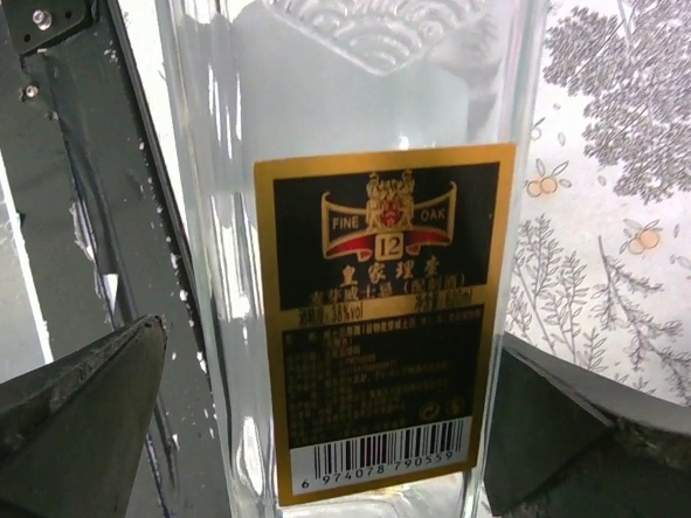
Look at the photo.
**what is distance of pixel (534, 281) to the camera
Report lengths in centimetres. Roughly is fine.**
roughly 30 centimetres

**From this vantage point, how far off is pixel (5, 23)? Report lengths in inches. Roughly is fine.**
roughly 15 inches

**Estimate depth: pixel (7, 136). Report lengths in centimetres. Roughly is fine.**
roughly 38 centimetres

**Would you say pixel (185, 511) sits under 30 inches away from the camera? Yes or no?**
yes

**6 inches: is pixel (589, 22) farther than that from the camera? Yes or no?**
yes

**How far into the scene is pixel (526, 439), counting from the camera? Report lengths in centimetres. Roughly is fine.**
roughly 10 centimetres

